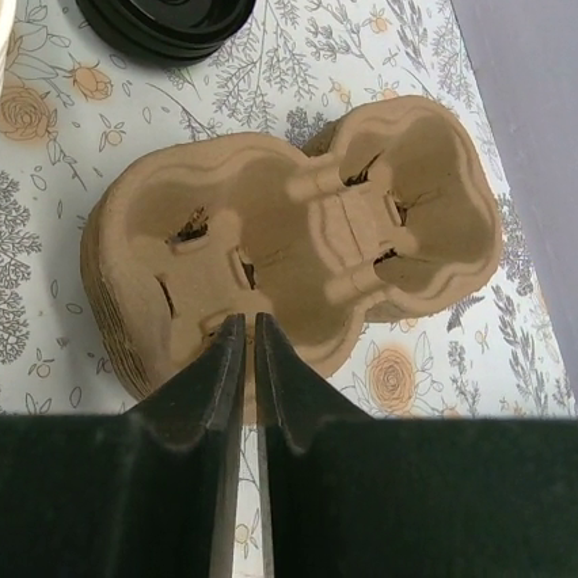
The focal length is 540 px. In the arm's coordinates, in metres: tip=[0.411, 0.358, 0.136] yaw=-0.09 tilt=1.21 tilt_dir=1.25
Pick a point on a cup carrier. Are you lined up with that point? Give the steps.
Cup carrier: at (295, 227)
Going straight down, the gripper lands at: (123, 358)
Offset right in the picture ≈ 0.051 m
Offset up in the picture ≈ 0.054 m
Picture right, in the arm's axes = (cos(yaw), sin(yaw)) = (cos(-0.09), sin(-0.09)) = (0.996, -0.090)
Picture up, in the arm's axes = (-sin(yaw), cos(yaw)) = (0.090, 0.996)
Move = offset right × picture right + offset up × picture up = 0.051 × (0.996, -0.090) + 0.054 × (0.090, 0.996) = (0.056, 0.049) m
Target = tip + move = (0.411, 0.358) + (0.056, 0.049) = (0.467, 0.407) m
Distance to move = √(0.056² + 0.049²) = 0.074 m
Lined up (within 0.02 m)? 0.074 ≥ 0.02, so no
